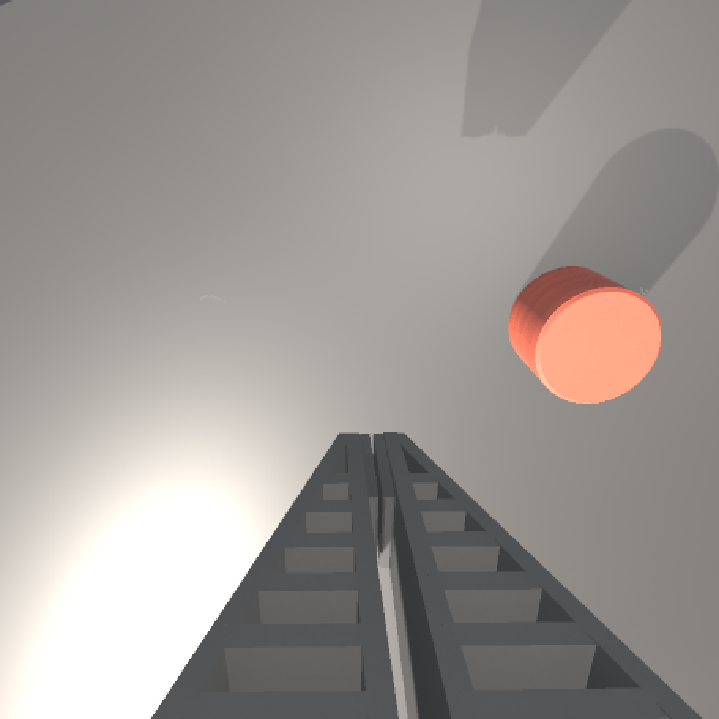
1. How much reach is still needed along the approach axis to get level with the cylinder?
Close to 2.7 centimeters.
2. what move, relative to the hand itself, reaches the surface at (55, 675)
I'd say 12.5 centimeters to the left, 14.0 centimeters down and 4.9 centimeters forward.
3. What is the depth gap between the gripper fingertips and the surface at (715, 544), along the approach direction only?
Around 5.2 centimeters to go.
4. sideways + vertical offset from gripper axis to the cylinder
Adjust 5.9 centimeters to the right and 2.2 centimeters up.
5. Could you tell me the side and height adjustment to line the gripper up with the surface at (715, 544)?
Needs 13.8 centimeters to the right and 7.4 centimeters down to point at the surface at (715, 544).
